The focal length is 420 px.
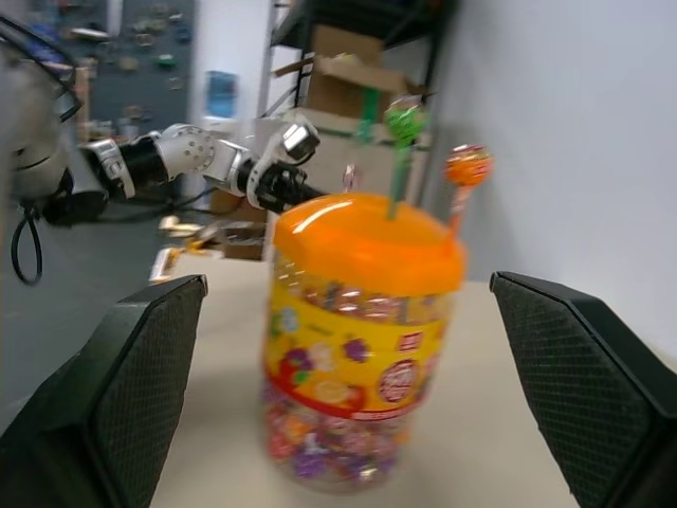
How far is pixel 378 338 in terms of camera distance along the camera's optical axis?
0.278 meters

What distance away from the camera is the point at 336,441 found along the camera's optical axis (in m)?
0.309

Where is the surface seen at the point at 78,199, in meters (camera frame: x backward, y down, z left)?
(-0.394, -0.052, 0.241)

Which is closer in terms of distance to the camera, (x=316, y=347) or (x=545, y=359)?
(x=545, y=359)

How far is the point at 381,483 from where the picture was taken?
13.22 inches

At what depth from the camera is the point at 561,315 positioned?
0.242ft

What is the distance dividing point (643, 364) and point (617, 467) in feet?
0.052

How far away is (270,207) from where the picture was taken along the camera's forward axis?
509 millimetres

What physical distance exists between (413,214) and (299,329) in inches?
4.59

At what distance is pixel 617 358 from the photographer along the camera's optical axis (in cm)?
6.2

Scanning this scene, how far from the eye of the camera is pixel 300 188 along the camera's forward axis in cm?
49.5

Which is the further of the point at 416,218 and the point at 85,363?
the point at 416,218

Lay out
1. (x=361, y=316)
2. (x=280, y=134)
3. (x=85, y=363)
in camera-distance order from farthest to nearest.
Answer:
(x=280, y=134) > (x=361, y=316) > (x=85, y=363)

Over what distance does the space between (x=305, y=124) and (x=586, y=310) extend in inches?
17.95

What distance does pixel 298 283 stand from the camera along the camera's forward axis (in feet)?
0.945

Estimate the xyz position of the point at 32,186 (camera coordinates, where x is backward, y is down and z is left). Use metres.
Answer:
(-0.350, -0.057, 0.254)

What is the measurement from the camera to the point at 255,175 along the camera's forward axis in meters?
0.495

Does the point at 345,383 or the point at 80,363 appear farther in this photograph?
the point at 345,383

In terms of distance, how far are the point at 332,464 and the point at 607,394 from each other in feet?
0.965

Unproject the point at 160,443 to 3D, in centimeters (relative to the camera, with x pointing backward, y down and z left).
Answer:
(-7.3, 3.4, 3.0)

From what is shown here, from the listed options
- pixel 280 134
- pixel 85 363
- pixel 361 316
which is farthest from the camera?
pixel 280 134

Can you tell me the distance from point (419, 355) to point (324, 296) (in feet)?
0.264

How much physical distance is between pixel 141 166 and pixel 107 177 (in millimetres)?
37
